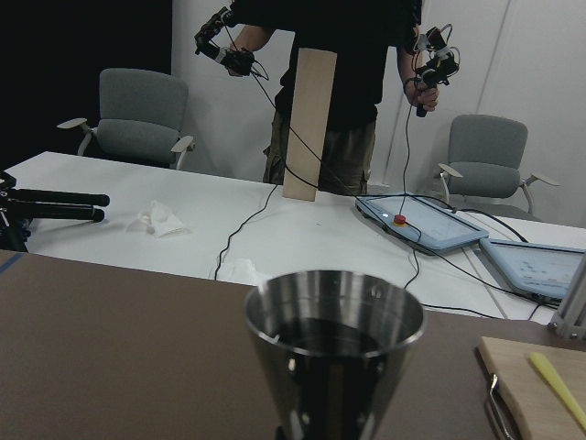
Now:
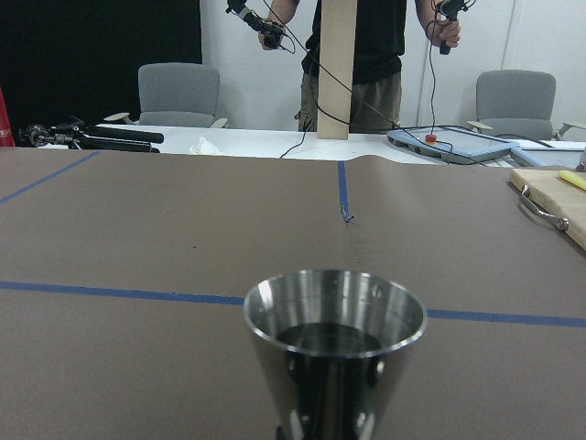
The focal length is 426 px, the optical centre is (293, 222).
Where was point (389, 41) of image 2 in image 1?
[367, 91]
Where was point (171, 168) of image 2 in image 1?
[99, 298]
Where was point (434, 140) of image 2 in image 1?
[403, 222]
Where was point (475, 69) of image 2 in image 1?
[451, 109]
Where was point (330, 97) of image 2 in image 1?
[300, 157]
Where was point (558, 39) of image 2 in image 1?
[534, 89]
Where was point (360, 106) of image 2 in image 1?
[330, 153]
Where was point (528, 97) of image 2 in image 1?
[500, 145]
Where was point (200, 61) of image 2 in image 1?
[168, 69]
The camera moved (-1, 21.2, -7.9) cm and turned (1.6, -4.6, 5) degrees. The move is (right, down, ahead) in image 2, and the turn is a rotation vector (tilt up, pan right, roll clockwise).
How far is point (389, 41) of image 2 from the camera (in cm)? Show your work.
Same point in image 1: (367, 91)
Lens distortion: small
Without the rotation = (367, 91) rotated by (-1.6, 4.6, -5) degrees = (391, 94)
Shift in y = 94 − 41 = 53 px
Pixels from centre = 94 − 222 = -128 px
Depth = (focal length × move down − pixels from centre × move ahead) ÷ shift = (426 × 21.2 − (-128) × (-7.9)) ÷ 53 = (9031.2 − 1011.2) ÷ 53 = 8020 ÷ 53 = 151.3 cm
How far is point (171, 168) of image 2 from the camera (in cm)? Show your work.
Same point in image 1: (99, 298)
Lens distortion: small
Without the rotation = (99, 298) rotated by (-1.6, 4.6, -5) degrees = (145, 322)
Shift in y = 322 − 168 = 154 px
Pixels from centre = 322 − 222 = 100 px
Depth = (focal length × move down − pixels from centre × move ahead) ÷ shift = (426 × 21.2 − 100 × (-7.9)) ÷ 154 = (9031.2 − (-790)) ÷ 154 = 9821.2 ÷ 154 = 63.8 cm
